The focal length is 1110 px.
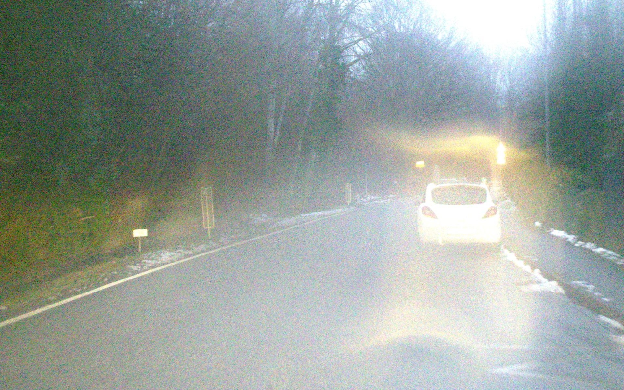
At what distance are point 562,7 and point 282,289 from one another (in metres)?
20.8

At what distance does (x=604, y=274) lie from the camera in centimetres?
1625

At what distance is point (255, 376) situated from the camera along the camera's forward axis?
8655mm

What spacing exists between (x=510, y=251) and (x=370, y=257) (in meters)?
3.02

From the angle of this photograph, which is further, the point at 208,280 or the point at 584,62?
the point at 584,62

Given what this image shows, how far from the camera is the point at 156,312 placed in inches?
497

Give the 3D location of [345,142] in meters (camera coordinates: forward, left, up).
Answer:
(61.43, -1.99, 2.65)

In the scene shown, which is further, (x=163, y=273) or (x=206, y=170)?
(x=206, y=170)

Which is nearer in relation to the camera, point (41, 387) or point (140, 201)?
point (41, 387)

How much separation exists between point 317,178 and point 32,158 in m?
39.8

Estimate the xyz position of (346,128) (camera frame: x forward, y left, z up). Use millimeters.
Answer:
(61813, -2014, 3441)

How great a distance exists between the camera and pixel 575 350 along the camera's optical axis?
33.4ft

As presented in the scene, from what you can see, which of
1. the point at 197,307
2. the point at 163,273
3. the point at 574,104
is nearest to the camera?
the point at 197,307

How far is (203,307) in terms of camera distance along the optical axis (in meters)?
13.2

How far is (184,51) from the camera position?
2888 cm

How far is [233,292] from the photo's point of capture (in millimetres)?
15093

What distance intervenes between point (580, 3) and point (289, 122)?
22061 millimetres

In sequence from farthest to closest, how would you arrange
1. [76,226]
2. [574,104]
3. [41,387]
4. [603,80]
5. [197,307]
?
1. [574,104]
2. [603,80]
3. [76,226]
4. [197,307]
5. [41,387]

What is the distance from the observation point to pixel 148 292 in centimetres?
1495

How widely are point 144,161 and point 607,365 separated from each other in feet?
62.5

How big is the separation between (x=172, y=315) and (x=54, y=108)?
8.50 metres

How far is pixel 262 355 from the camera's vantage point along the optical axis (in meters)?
9.58

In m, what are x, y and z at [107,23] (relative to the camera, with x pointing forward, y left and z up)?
(24.75, 4.51, 3.69)
